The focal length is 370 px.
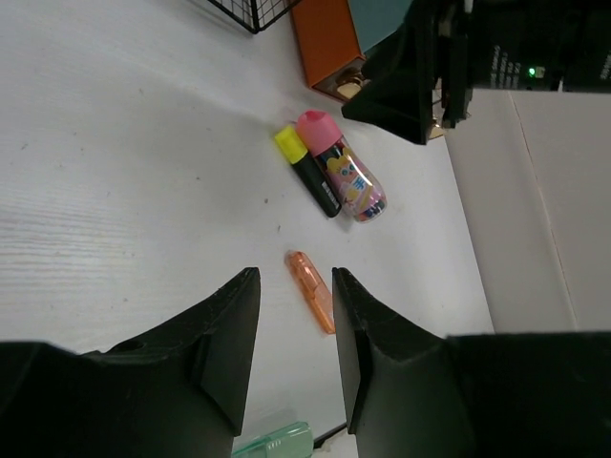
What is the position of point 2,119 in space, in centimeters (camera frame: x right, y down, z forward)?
(-16.5, -6.2, 19.9)

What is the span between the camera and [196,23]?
0.329 m

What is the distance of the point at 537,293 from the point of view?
2.277ft

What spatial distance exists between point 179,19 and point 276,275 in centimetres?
23.4

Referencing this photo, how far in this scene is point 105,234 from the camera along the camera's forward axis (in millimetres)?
225

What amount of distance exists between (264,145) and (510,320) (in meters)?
0.618

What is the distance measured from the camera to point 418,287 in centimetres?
52.6

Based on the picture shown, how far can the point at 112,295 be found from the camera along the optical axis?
21.8 centimetres

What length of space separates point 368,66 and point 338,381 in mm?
289

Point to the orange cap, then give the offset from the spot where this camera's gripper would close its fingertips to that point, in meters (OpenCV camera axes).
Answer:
(311, 291), offset (0.009, 0.035, 0.189)

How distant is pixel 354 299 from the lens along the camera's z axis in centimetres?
10.4

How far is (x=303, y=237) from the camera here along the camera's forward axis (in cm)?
36.4

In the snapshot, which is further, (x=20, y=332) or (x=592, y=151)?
(x=592, y=151)

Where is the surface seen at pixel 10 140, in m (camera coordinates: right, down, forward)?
(-0.161, -0.051, 0.199)

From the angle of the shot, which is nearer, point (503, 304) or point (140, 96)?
point (140, 96)

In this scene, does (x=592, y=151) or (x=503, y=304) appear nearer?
(x=592, y=151)

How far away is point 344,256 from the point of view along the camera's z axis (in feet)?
1.339
